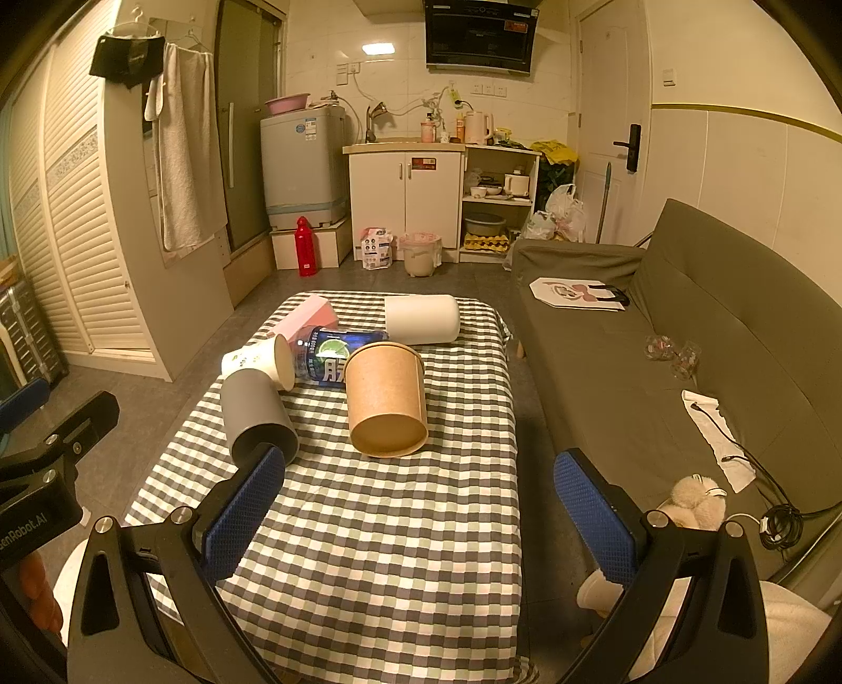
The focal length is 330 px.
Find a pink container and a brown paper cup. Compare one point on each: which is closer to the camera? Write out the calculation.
Pink container: at (290, 103), depth ~ 148.4 cm
Brown paper cup: at (384, 373), depth ~ 30.2 cm
Compare the depths: 30.2 < 148.4
Closer: brown paper cup
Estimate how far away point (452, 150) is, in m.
1.682
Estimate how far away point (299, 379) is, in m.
0.405
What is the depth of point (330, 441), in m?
0.328
